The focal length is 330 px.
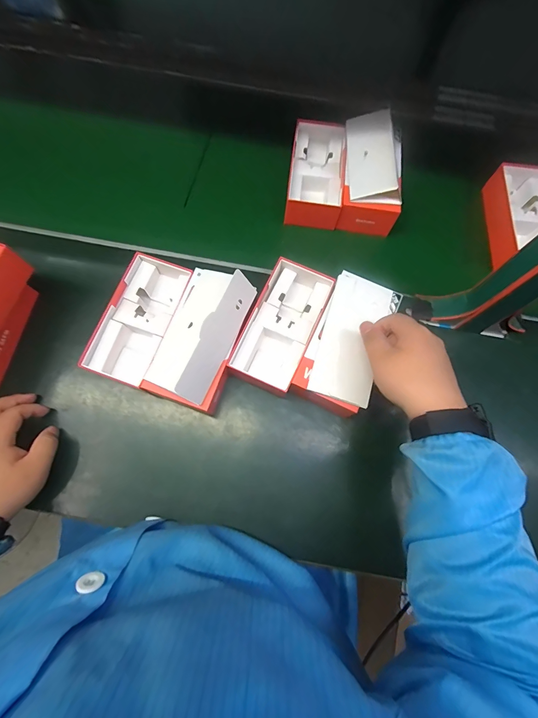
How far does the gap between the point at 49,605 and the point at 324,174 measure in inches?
25.15

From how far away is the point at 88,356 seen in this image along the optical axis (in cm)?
43.4

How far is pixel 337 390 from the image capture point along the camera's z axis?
1.352ft

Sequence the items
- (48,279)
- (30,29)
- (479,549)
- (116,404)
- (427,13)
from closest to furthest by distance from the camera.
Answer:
(479,549) < (116,404) < (48,279) < (30,29) < (427,13)

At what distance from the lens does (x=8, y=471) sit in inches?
15.29

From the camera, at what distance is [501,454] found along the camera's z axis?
29.1 centimetres

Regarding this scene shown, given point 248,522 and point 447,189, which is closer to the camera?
point 248,522

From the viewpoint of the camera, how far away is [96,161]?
132.7 cm

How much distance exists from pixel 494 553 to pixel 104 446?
0.45 meters

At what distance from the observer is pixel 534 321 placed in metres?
0.53

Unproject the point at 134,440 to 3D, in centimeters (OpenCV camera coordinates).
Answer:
(-18.5, 11.2, 45.5)

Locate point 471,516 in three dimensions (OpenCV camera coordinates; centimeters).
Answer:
(16.5, 12.9, 27.0)

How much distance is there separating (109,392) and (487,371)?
1.842ft

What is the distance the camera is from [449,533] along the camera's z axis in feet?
0.92

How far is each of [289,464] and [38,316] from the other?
1.469ft

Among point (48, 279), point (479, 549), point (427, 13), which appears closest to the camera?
point (479, 549)

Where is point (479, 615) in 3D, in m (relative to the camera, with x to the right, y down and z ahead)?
(0.158, 0.193, 0.248)

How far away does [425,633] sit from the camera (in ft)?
0.88

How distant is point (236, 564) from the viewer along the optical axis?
0.33m

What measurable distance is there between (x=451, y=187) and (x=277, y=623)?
68.4cm

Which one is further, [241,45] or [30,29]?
[241,45]

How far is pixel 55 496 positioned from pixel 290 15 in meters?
1.31

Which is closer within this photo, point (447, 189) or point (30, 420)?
point (30, 420)
